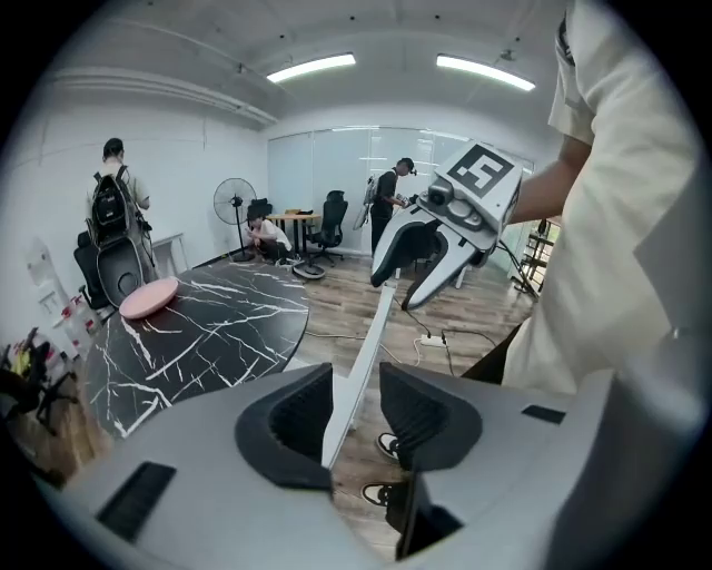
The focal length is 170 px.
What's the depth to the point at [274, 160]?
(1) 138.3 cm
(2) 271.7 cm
2
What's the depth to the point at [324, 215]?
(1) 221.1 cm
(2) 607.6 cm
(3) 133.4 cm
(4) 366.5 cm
1
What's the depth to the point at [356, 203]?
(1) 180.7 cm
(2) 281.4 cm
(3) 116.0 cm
2
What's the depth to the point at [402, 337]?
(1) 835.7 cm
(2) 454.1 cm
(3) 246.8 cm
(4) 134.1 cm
4
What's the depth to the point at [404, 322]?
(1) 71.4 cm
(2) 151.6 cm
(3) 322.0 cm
2
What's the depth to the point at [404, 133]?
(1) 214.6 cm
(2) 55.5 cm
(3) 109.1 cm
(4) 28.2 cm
1
